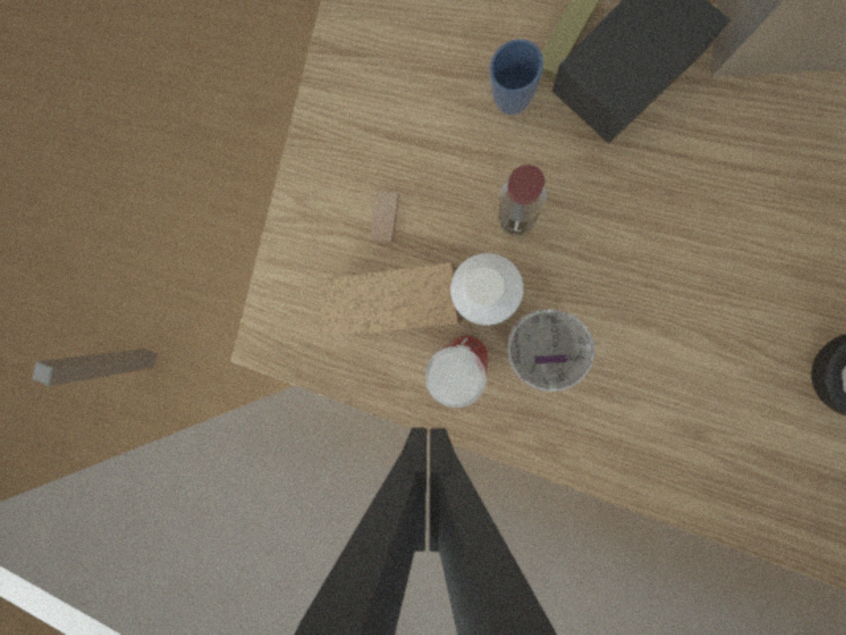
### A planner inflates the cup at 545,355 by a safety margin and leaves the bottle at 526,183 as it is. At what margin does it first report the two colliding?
8.8 cm

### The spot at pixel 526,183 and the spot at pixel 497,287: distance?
9.5 cm

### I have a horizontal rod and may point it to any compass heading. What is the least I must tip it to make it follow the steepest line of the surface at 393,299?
0 deg

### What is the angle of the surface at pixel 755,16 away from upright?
0 deg

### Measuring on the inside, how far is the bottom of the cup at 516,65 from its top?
5.2 cm

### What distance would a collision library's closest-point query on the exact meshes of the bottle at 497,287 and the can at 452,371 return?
2.2 cm

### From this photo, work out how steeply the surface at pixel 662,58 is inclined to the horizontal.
0 deg

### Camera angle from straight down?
11 deg

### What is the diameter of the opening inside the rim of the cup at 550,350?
7.6 cm

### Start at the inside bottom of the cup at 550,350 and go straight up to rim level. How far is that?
6.8 cm

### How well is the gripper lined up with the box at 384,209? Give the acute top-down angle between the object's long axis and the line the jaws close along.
82 deg

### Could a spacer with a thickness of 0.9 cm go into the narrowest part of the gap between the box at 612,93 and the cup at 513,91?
yes

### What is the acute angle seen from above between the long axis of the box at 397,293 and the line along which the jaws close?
6 deg

